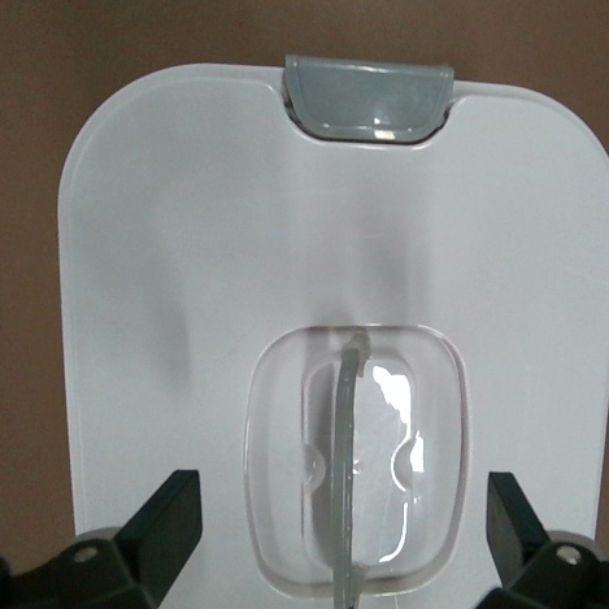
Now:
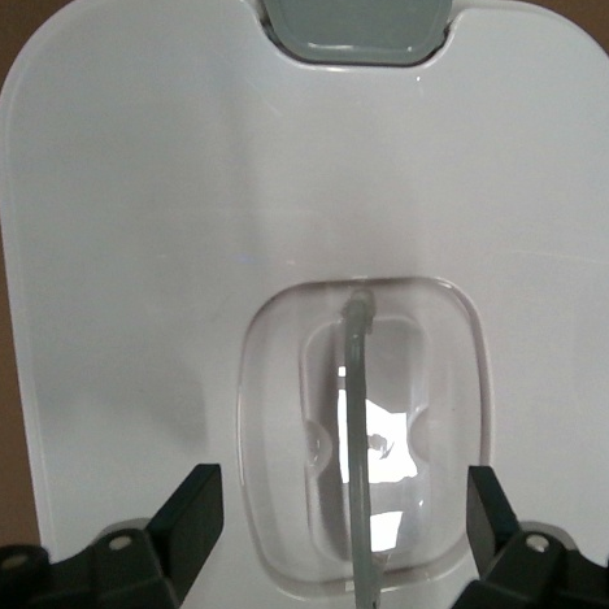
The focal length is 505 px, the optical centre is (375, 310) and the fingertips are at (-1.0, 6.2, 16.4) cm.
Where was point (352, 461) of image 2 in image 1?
[340, 484]
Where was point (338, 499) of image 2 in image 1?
[327, 513]
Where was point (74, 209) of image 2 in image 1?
[120, 256]
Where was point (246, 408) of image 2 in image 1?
[253, 431]
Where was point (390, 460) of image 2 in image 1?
[376, 482]
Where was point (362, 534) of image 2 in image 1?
[343, 544]
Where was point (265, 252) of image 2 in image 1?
[278, 299]
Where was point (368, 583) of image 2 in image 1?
[346, 589]
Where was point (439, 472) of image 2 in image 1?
[420, 494]
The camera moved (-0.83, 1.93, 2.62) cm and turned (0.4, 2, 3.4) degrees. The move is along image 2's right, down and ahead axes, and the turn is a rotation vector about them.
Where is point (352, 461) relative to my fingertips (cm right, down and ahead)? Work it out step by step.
In image 1: (340, 484)
Lens distortion: small
With the camera's turn undone = (340, 484) rotated by (-0.4, -2, -3.4) degrees = (333, 491)
Parallax in y = 491 − 461 = 30 px
Pixels from centre = 491 − 310 = 181 px
Depth = (focal length × move down − pixels from centre × move ahead) ÷ parallax = (505 × 1.93 − 181 × 2.62) ÷ 30 = (974.65 − 474.22) ÷ 30 = 500.43 ÷ 30 = 16.7 cm
Right of the camera = (x − centre x) × depth ÷ focal length = (352 − 375) × 16.7 ÷ 505 = -0.8 cm
Down from the camera = (y − centre y) × depth ÷ focal length = (461 − 310) × 16.7 ÷ 505 = 5.0 cm
Offset = (right, down, depth) − fingertips = (-0.8, 5.0, 16.7) − (-1.0, 6.2, 16.4) = (0.2, -1.2, 0.3) cm
Is that point where the fingertips would close? maybe
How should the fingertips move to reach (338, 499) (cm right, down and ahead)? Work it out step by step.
In image 1: (327, 513)
Lens distortion: small
With the camera's turn undone = (327, 513) rotated by (-0.4, -2, -3.4) degrees = (321, 521)
Parallax in y = 521 − 499 = 22 px
Pixels from centre = 521 − 310 = 211 px
Depth = (focal length × move down − pixels from centre × move ahead) ÷ parallax = (505 × 1.93 − 211 × 2.62) ÷ 22 = (974.65 − 552.82) ÷ 22 = 421.83 ÷ 22 = 19.2 cm
Right of the camera = (x − centre x) × depth ÷ focal length = (338 − 375) × 19.2 ÷ 505 = -1.4 cm
Down from the camera = (y − centre y) × depth ÷ focal length = (499 − 310) × 19.2 ÷ 505 = 7.2 cm
Offset = (right, down, depth) − fingertips = (-1.4, 7.2, 19.2) − (-1.0, 6.2, 16.4) = (-0.4, 1.0, 2.8) cm
Is that point where the fingertips would close? no
